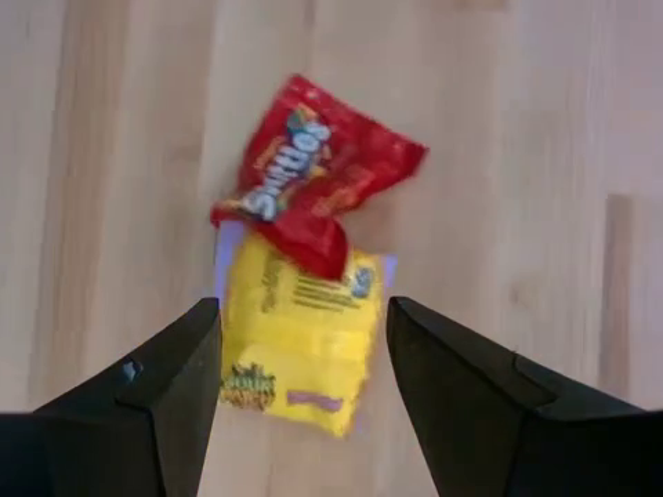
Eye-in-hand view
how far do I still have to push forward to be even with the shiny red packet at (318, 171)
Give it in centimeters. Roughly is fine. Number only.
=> 9
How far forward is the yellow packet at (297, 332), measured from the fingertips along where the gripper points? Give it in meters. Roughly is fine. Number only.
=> 0.06
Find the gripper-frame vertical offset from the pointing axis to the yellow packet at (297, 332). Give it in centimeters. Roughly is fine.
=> down 4
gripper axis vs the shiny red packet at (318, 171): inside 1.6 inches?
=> Yes.
